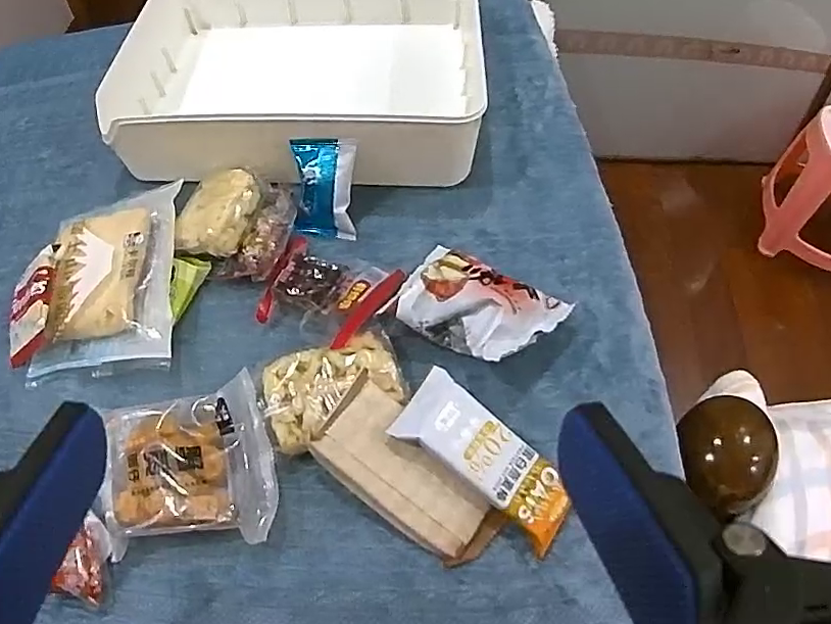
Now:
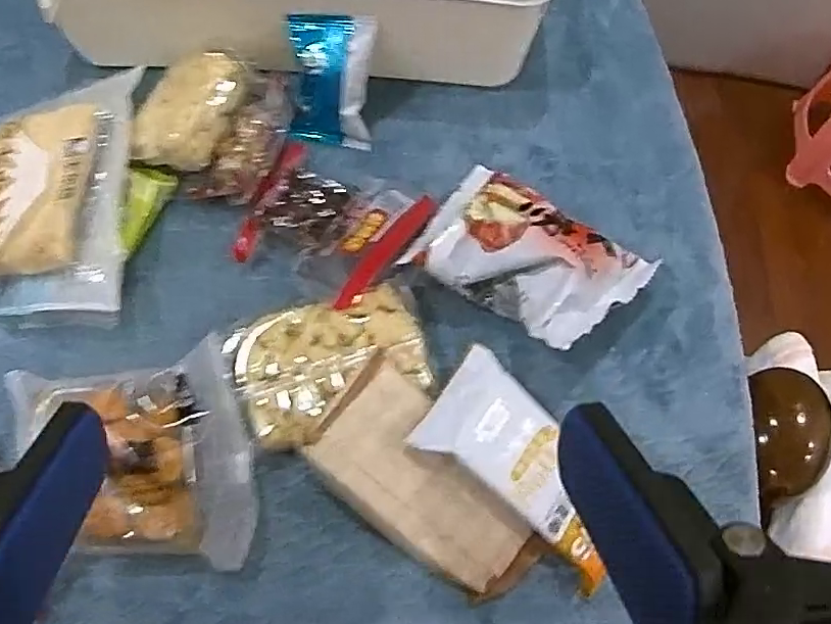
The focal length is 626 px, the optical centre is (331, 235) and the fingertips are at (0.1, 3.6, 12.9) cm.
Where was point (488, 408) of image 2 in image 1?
[443, 408]
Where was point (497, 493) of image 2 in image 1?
[457, 472]
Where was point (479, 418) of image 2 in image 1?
[437, 415]
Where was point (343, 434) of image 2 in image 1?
[340, 433]
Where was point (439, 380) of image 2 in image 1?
[409, 393]
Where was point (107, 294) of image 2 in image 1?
[162, 347]
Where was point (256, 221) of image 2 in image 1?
[273, 292]
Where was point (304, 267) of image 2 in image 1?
[309, 324]
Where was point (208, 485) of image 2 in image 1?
[240, 480]
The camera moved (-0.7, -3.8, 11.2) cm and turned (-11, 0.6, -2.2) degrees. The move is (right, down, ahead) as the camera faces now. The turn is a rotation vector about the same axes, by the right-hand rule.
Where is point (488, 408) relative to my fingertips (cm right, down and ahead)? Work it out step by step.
In image 1: (443, 408)
Lens distortion: small
With the camera's turn undone = (443, 408) rotated by (11, -0.6, 2.2) degrees = (428, 287)
Shift in y = 287 - 408 = -121 px
Pixels from centre = 287 - 235 = 52 px
Depth = (focal length * move down - pixels from centre * move ahead) / shift = (626 * (-3.8) - 52 * 11.2) / (-121) = (-2378.8 - 582.4) / (-121) = -2961.2 / (-121) = 24.5 cm
Right of the camera ~ 6.5 cm
Down from the camera ~ 7.1 cm
Offset = (right, down, depth) - fingertips = (6.5, 7.1, 24.5) - (0.1, 3.6, 12.9) = (6.4, 3.5, 11.6) cm
Is that point where the fingertips would close? no
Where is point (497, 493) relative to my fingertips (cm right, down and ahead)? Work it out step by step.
In image 1: (457, 472)
Lens distortion: noticeable, but triangulation still works here
With the camera's turn undone = (457, 472) rotated by (11, -0.6, 2.2) degrees = (437, 346)
Shift in y = 346 - 493 = -147 px
Pixels from centre = 346 - 235 = 111 px
Depth = (focal length * move down - pixels from centre * move ahead) / shift = (626 * (-3.8) - 111 * 11.2) / (-147) = (-2378.8 - 1243.2) / (-147) = -3622 / (-147) = 24.6 cm
Right of the camera ~ 7.1 cm
Down from the camera ~ 11.1 cm
Offset = (right, down, depth) - fingertips = (7.1, 11.1, 24.6) - (0.1, 3.6, 12.9) = (7.0, 7.5, 11.7) cm
Is that point where the fingertips would close? no
